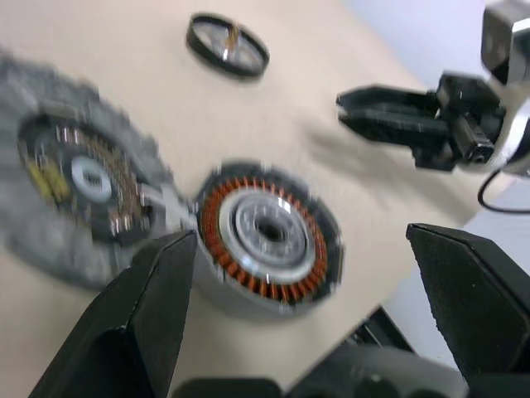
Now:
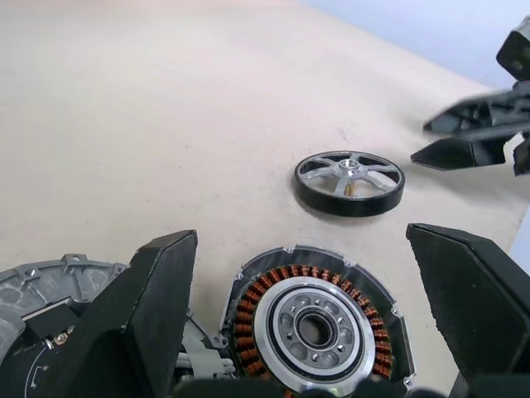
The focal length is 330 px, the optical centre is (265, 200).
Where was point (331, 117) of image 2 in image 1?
[325, 94]
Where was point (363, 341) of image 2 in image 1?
[307, 251]
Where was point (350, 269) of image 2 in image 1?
[312, 201]
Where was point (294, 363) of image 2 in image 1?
[246, 244]
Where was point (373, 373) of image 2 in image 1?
[308, 276]
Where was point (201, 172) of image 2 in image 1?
[199, 93]
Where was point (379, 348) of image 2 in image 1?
[318, 261]
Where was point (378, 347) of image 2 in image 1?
[317, 259]
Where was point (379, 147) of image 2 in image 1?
hidden
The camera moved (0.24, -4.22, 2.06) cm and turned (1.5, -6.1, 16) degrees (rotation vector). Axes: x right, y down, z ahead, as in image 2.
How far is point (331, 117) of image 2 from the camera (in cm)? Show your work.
In image 1: (325, 94)
Lens distortion: small
Corrected for the turn = (325, 94) rotated by (-1.5, 6.1, -16) degrees = (330, 84)
Parallax in y = 84 - 117 = -33 px
Pixels from centre = 84 - 200 = -116 px
Depth = (focal length * move down - pixels from centre * move ahead) / parallax = (330 * (-4.22) - (-116) * 2.06) / (-33) = (-1392.6 - (-238.96)) / (-33) = -1153.64 / (-33) = 35.0 cm
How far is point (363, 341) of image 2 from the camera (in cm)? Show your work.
In image 1: (307, 251)
Lens distortion: small
Corrected for the turn = (307, 251) rotated by (-1.5, 6.1, -16) degrees = (357, 242)
Parallax in y = 242 - 341 = -99 px
Pixels from centre = 242 - 200 = 42 px
Depth = (focal length * move down - pixels from centre * move ahead) / parallax = (330 * (-4.22) - 42 * 2.06) / (-99) = (-1392.6 - 86.52) / (-99) = -1479.12 / (-99) = 14.9 cm
